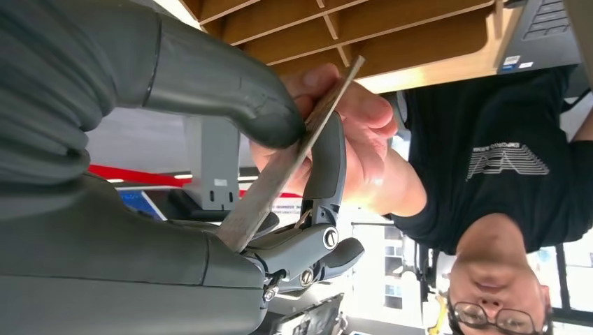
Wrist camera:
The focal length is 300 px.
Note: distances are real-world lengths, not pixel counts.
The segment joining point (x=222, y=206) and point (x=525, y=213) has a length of 112.6 centimetres.
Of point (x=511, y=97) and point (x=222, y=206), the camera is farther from point (x=222, y=206).
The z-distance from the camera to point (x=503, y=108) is 67.6 centimetres.
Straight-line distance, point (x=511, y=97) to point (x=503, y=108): 2.9 centimetres.
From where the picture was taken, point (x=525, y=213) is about 61.3 centimetres away.
